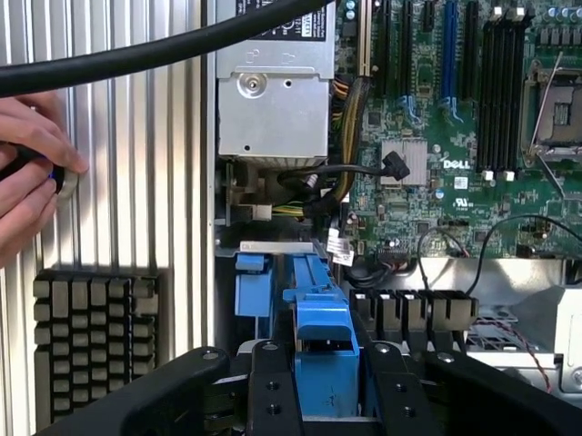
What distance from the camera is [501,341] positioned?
305mm

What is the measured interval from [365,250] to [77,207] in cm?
30.6

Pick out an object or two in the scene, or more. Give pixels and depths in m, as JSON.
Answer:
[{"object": "blue bracket", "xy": [252, 284], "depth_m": 0.221}, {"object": "black heatsink", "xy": [92, 341], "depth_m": 0.351}]

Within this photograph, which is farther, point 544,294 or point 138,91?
point 138,91

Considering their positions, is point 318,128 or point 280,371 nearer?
point 280,371

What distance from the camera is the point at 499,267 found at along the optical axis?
374 millimetres

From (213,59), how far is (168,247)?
234 mm

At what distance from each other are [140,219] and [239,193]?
17.2 centimetres

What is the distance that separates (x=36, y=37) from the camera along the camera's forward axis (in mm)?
361

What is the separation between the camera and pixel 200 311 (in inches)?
14.92

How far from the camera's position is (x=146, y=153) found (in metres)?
0.373

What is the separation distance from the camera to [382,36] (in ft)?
1.106

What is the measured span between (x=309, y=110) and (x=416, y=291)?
0.193 metres

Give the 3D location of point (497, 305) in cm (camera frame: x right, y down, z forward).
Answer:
(22.1, 9.0, 37.9)

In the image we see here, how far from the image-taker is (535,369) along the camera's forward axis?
0.286 metres

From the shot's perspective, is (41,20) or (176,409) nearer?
(176,409)

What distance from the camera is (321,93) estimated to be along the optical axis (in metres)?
0.202

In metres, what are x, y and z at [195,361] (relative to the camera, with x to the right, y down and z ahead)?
(-0.027, 0.039, 0.100)
